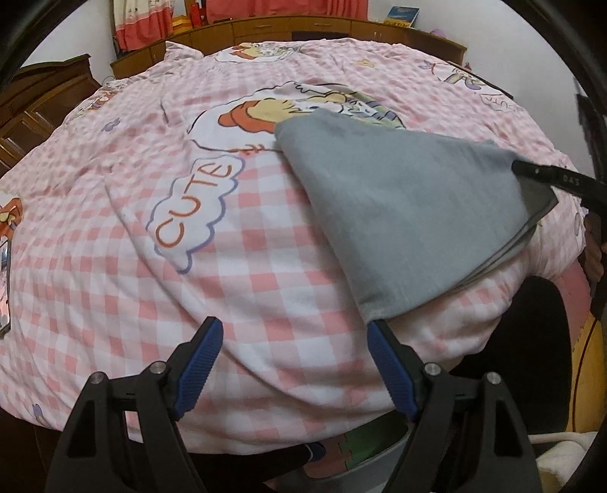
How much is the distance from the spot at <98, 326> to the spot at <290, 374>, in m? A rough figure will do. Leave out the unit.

0.16

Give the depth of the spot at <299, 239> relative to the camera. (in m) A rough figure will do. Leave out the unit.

0.16

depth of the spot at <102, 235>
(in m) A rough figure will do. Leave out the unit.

0.17

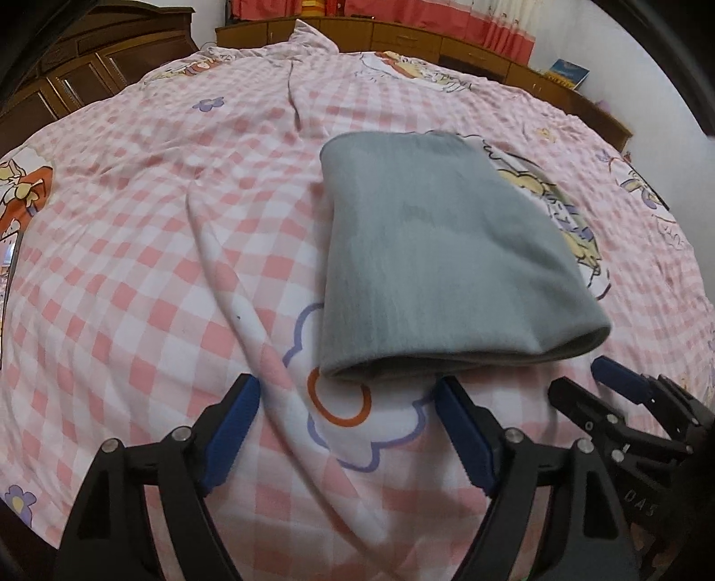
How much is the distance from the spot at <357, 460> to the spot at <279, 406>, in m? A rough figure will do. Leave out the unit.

0.04

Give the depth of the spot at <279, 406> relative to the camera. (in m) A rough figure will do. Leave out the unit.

0.11

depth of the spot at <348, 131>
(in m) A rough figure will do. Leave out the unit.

0.29

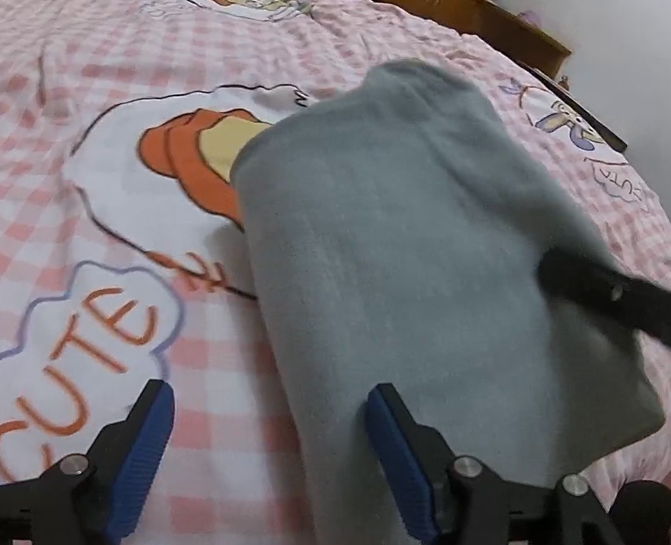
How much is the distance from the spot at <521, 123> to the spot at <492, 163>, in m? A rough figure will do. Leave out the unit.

0.54

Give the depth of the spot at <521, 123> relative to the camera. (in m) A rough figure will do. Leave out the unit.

0.61

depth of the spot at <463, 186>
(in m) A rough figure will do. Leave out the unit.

0.18

